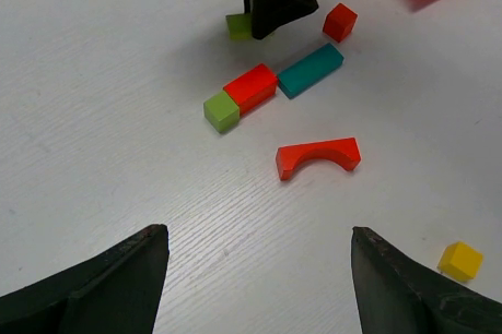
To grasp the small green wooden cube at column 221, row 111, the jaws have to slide left.
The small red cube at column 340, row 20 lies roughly 0.372 m from the fingertips.
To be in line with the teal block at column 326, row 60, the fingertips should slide 0.060 m to the right.
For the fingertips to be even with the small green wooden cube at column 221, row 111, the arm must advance 0.228 m.
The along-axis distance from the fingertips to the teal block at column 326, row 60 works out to 0.309 m.
